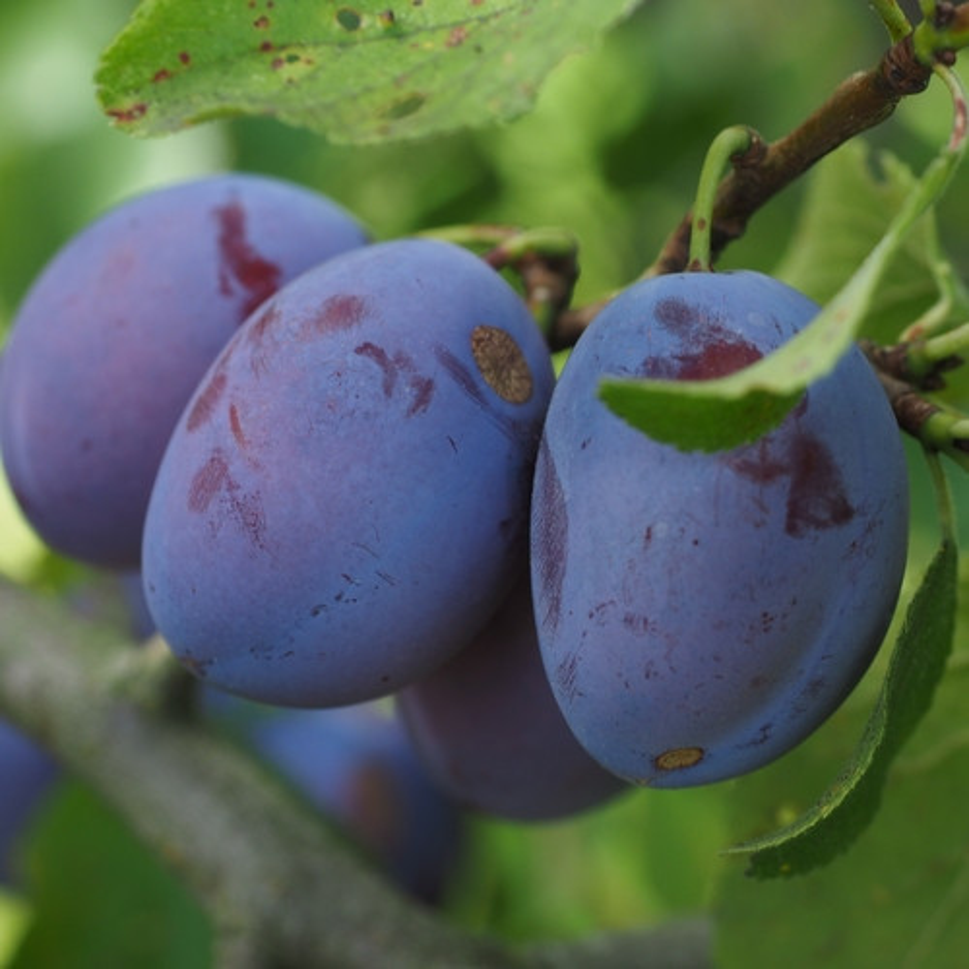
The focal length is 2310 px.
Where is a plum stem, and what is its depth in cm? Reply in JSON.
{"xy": [708, 187], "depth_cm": 22.0}
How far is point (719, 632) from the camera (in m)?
0.203
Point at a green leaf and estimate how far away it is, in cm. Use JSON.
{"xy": [878, 735], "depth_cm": 20.8}
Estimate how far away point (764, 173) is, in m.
0.226
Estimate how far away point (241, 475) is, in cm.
21.7
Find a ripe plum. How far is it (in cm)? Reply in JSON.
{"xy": [710, 543], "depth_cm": 20.1}
